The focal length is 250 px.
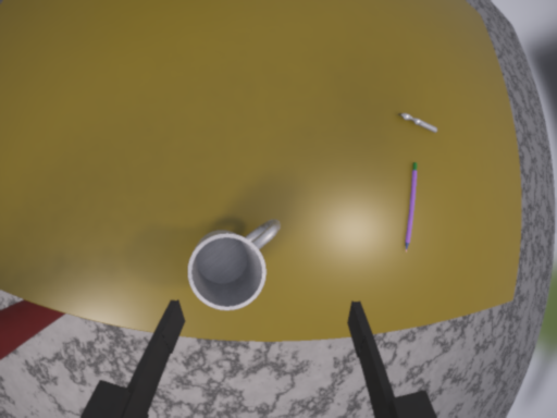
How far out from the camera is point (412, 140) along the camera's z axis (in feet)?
1.240

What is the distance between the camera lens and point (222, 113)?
11.62 inches

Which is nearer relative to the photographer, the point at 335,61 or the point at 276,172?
the point at 276,172

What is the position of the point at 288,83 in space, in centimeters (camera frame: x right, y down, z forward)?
(1.4, -17.3, 32.1)

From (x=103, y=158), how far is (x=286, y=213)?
0.238 meters

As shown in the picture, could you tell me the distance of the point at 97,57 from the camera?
0.814 feet

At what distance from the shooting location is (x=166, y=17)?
0.277 metres

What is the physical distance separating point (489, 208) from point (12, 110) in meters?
0.920

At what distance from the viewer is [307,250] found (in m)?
0.316

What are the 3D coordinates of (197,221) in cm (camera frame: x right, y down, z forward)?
(-9.3, 1.4, 28.2)

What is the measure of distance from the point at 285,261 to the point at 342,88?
263 mm

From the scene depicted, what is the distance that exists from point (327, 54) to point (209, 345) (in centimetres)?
109.7

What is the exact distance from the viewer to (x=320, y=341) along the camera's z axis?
1095 millimetres

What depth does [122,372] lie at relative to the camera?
0.835 m

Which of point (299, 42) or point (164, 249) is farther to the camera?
point (299, 42)

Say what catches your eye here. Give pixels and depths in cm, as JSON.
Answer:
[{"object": "pen", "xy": [411, 205], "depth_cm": 36.1}, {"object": "mug", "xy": [230, 267], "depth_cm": 28.6}]

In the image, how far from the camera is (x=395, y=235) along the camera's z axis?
356 millimetres
